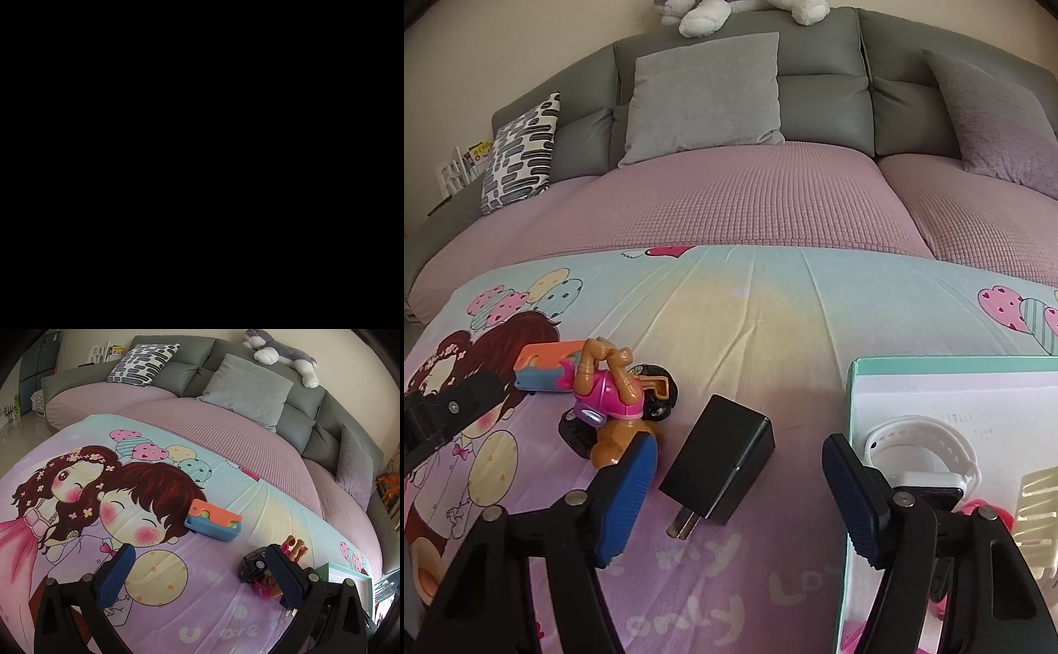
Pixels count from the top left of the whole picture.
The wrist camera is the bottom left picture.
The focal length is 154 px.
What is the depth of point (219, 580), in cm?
15.3
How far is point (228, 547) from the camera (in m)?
0.181
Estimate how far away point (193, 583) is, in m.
0.144
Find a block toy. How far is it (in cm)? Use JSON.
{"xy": [212, 523], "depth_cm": 17.8}
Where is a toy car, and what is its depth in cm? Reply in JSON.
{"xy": [254, 564], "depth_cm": 14.5}
